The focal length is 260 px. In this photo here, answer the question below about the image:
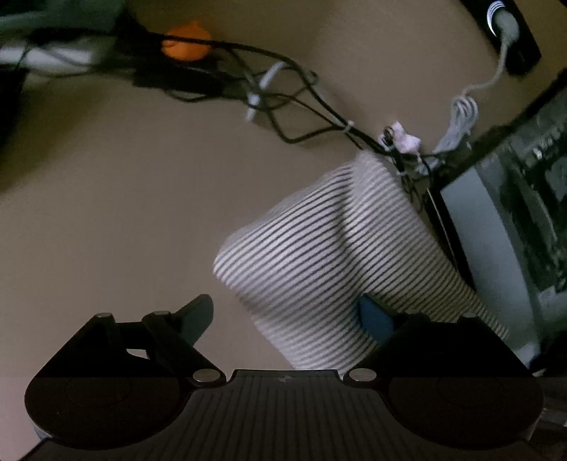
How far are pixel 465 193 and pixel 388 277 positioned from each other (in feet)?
1.164

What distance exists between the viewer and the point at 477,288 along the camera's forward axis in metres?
0.320

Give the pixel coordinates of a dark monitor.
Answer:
[513,220]

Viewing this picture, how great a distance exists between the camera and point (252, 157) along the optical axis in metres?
0.260

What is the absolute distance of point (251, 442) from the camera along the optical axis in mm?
40

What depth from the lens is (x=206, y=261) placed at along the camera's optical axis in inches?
7.26

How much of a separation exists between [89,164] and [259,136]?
0.183 m

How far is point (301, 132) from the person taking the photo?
322 millimetres

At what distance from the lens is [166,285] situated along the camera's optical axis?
161mm

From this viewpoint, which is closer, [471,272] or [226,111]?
[226,111]

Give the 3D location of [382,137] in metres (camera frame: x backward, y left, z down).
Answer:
(-0.397, -0.160, -0.158)

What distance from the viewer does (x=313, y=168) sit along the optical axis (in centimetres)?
30.3

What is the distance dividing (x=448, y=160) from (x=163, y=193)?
1.508 ft

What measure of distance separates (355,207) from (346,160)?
0.749 ft

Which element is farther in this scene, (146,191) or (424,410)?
(146,191)

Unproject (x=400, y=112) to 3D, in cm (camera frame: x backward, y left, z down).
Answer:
(-36.6, -18.5, -19.3)

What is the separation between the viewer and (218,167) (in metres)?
0.232

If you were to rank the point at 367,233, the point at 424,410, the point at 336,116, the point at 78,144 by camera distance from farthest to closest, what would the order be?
1. the point at 336,116
2. the point at 78,144
3. the point at 367,233
4. the point at 424,410
